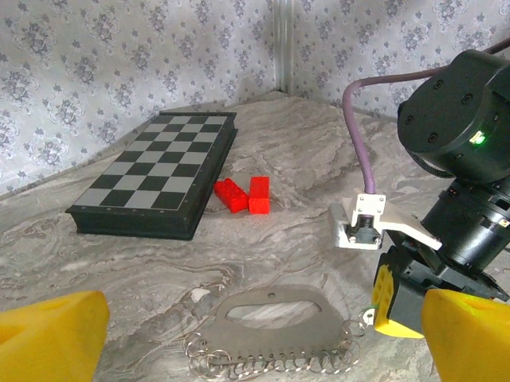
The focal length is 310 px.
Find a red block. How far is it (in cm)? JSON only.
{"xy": [229, 192], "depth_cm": 48.6}
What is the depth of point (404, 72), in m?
0.727
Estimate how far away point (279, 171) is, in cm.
56.8
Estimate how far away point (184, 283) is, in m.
0.378
